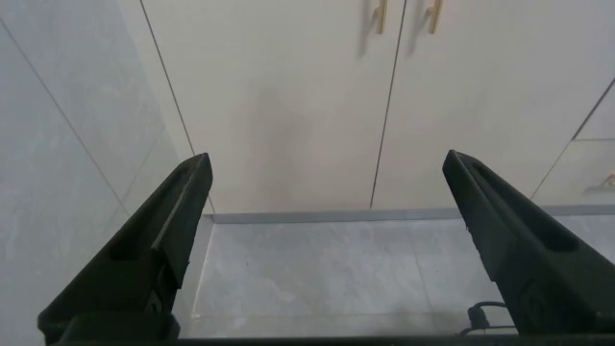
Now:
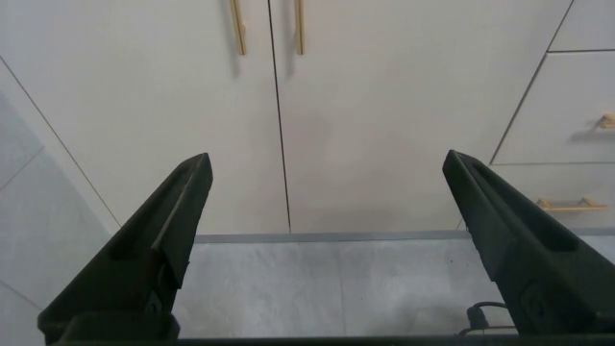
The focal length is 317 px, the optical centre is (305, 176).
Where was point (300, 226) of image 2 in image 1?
[381, 198]
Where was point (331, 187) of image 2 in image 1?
[418, 160]
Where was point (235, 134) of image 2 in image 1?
[347, 108]
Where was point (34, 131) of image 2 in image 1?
[165, 107]
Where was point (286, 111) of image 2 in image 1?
[398, 86]
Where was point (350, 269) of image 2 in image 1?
[421, 239]
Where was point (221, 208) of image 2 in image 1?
[314, 181]
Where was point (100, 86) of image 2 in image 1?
[238, 64]
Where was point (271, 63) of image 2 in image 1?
[396, 42]
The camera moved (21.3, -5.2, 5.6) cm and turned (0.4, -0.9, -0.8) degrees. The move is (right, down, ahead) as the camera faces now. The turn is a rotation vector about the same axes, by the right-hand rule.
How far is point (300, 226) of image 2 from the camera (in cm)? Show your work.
In image 1: (381, 198)
Lens distortion: small
With the camera's turn undone = (381, 198) rotated by (-0.4, 0.9, 0.8) degrees = (386, 201)
Shift in x = 386 - 300 = 86 px
Pixels from centre = 386 - 305 = 81 px
Depth = (focal length · move right - pixels from centre · move ahead) / shift = (317 · 21.3 - 81 · 5.6) / 86 = (6752.1 - 453.6) / 86 = 6298.5 / 86 = 73.2 cm
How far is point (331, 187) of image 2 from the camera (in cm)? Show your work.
In image 1: (418, 160)
Lens distortion: small
With the camera's turn undone = (418, 160) rotated by (-0.4, 0.9, 0.8) degrees = (424, 164)
Shift in x = 424 - 331 = 93 px
Pixels from centre = 424 - 305 = 119 px
Depth = (focal length · move right - pixels from centre · move ahead) / shift = (317 · 21.3 - 119 · 5.6) / 93 = (6752.1 - 666.4) / 93 = 6085.7 / 93 = 65.4 cm
